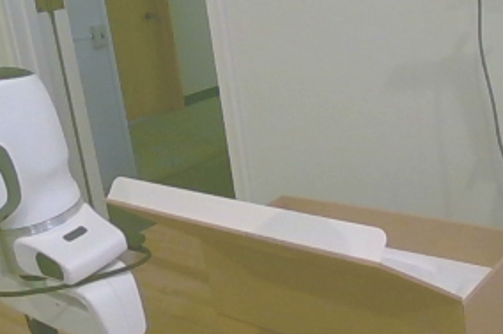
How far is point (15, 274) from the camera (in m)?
0.69
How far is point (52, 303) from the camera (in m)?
0.65
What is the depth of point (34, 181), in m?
0.59
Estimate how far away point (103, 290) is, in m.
0.59
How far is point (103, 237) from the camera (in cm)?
60.8
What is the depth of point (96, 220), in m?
0.63
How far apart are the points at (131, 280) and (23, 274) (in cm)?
10.5
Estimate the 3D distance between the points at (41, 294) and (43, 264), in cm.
7.6
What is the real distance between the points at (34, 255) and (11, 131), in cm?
11.0
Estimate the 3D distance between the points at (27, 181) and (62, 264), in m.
0.08
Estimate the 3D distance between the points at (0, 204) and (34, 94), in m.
0.10
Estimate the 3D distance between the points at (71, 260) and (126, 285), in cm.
5.6
